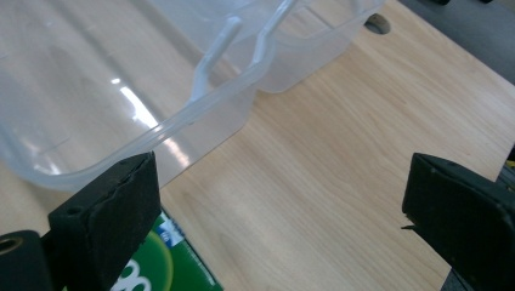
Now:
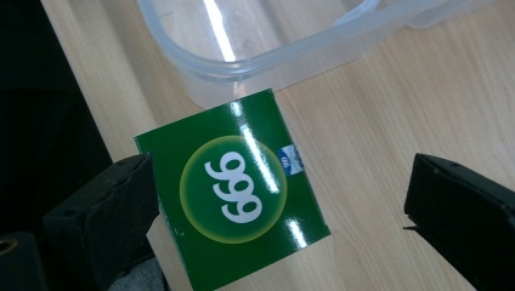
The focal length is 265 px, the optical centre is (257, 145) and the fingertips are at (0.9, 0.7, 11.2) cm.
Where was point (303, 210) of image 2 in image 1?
[190, 277]
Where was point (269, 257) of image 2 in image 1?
out of view
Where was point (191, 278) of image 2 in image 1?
out of view
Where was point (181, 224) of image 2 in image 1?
out of view
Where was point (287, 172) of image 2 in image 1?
[168, 245]
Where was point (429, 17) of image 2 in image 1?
[285, 81]
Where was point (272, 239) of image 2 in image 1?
out of view
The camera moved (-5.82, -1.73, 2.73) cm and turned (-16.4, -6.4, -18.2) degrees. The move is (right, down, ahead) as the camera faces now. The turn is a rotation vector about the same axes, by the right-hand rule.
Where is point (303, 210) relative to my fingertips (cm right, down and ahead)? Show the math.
Same point in image 1: (190, 277)
Lens distortion: small
With the camera's turn undone = (190, 277) rotated by (16.4, 6.4, 18.2) degrees = (202, 172)
Disparity in x = 202 − 303 = -101 px
Pixels from centre = 202 − 257 = -55 px
Depth = (focal length × move right − pixels from centre × move ahead) ÷ disparity = (265 × (-5.82) − (-55) × 2.73) ÷ (-101) = (-1542.3 − (-150.15)) ÷ (-101) = -1392.15 ÷ (-101) = 13.8 cm
Right of the camera = (x − centre x) × depth ÷ focal length = (303 − 257) × 13.8 ÷ 265 = 2.4 cm
Down from the camera = (y − centre y) × depth ÷ focal length = (210 − 145) × 13.8 ÷ 265 = 3.4 cm
From the fingertips = (right, down, depth) − fingertips = (2.4, 3.4, 13.8) − (0.9, 0.7, 11.2) = (1.5, 2.7, 2.6) cm
If I closed now, would that point be between the fingertips? no
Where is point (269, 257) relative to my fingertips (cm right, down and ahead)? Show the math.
Same point in image 1: out of view, so can't triangulate
Depth ≈ 13.3 cm
Right of the camera = (x − centre x) × depth ÷ focal length = (269 − 257) × 13.3 ÷ 265 = 0.6 cm
Down from the camera = (y − centre y) × depth ÷ focal length = (257 − 145) × 13.3 ÷ 265 = 5.6 cm
From the fingertips = (right, down, depth) − fingertips = (0.6, 5.6, 13.3) − (0.9, 0.7, 11.2) = (-0.3, 4.9, 2.1) cm
If I closed now, would that point be between the fingertips? no
